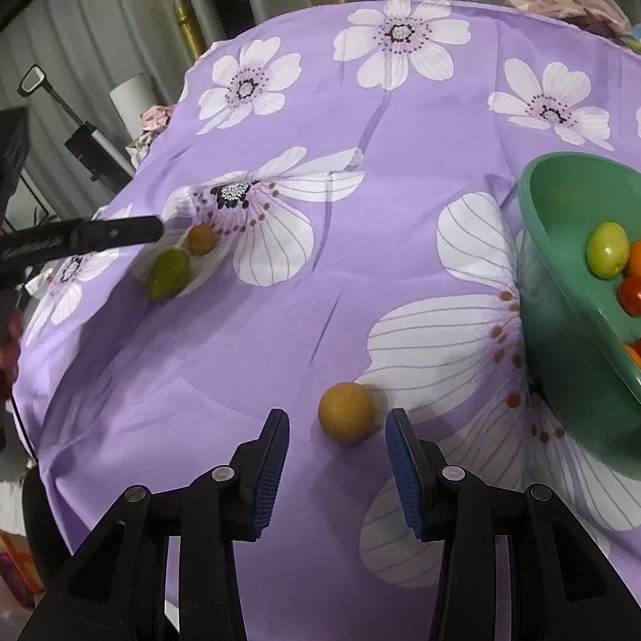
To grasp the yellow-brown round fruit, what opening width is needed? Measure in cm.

2.7

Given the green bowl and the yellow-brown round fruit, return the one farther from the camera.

yellow-brown round fruit

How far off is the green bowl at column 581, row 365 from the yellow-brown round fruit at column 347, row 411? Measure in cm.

9.5

